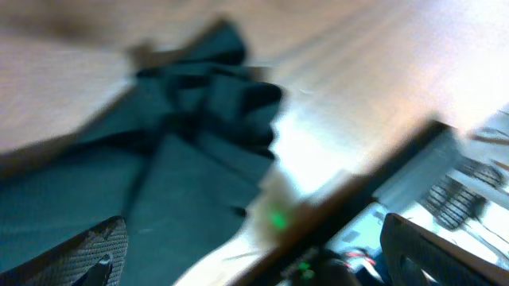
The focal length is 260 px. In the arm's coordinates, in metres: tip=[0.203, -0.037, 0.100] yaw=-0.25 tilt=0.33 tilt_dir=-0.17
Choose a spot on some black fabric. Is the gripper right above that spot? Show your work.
Black fabric: pixel (165, 167)
Spot straight below the gripper: (206, 135)
Offset right in the image ≈ -0.032 m
Offset up in the image ≈ -0.021 m
Image right, in the arm's axes = (cos(yaw), sin(yaw)) = (cos(-0.25), sin(-0.25)) = (0.969, -0.247)
Image up, in the arm's axes = (-sin(yaw), cos(yaw)) = (0.247, 0.969)
Move = offset right × image right + offset up × image up = -0.032 × (0.969, -0.247) + (-0.021) × (0.247, 0.969) = (-0.036, -0.012) m
Goal = tip + move = (0.203, -0.037) + (-0.036, -0.012) = (0.167, -0.049) m
Distance to move = √((-0.036)² + (-0.012)²) = 0.038 m
Lined up (within 0.02 m)? 0.038 ≥ 0.02, so no
